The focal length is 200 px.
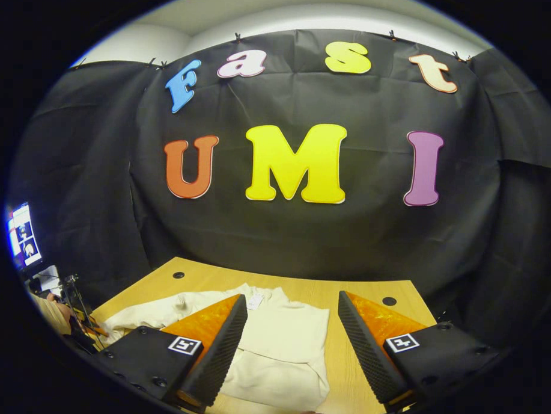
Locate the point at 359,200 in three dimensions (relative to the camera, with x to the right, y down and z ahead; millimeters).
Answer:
(291, -29, 625)

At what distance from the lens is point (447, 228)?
0.541 meters

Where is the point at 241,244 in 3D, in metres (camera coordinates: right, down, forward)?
(-0.146, 0.177, 0.790)

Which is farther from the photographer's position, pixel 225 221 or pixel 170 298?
pixel 225 221

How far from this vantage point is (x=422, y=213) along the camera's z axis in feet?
1.863

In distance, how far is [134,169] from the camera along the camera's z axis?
863 millimetres

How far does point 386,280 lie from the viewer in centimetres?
67.1

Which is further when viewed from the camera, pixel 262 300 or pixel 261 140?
pixel 261 140

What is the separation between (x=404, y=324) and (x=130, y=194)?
1.199 m

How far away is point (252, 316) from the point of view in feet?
1.644

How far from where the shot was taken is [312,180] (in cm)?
66.0

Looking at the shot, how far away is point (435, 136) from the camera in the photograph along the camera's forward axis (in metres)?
0.487

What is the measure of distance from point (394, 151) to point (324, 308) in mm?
663

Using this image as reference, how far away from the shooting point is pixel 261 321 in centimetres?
47.8

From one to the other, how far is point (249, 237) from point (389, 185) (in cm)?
58.3

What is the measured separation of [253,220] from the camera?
754 mm

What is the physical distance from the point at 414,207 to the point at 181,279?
984mm

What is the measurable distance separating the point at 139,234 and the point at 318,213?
3.202 ft

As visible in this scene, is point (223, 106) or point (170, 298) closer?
point (170, 298)

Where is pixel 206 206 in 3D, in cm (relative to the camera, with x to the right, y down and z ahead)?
(-29.8, -0.6, 79.4)

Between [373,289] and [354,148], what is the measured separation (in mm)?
617
